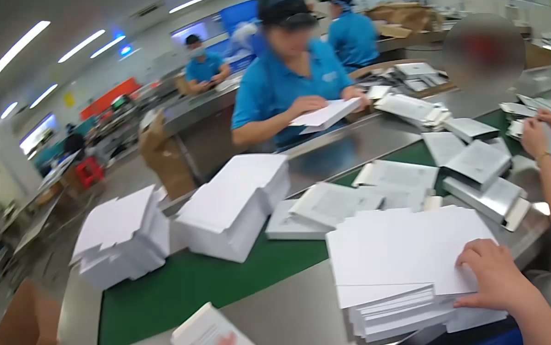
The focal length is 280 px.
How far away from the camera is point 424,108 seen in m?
0.912

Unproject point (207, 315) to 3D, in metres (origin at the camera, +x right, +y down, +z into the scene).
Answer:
(-0.143, 0.285, 0.511)

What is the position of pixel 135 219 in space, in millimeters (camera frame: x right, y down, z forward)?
(-351, 104, 638)

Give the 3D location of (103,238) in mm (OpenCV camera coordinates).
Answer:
(-461, 152, 634)

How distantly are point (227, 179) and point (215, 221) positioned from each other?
14.8cm

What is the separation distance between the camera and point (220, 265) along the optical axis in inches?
26.88

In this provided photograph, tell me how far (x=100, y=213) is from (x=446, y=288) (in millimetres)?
885

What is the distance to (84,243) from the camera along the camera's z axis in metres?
0.655

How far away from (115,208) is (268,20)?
738 millimetres

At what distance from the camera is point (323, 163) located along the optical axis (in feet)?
3.497

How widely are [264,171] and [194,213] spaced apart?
0.213 meters

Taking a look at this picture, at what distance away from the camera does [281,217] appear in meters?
0.701

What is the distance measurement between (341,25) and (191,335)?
2.059 m

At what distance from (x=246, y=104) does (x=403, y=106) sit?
56.4 centimetres

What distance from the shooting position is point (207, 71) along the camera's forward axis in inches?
102.06

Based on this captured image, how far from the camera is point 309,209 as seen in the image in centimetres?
65.7

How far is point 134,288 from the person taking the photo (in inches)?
27.04

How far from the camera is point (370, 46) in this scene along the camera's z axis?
1.890 metres
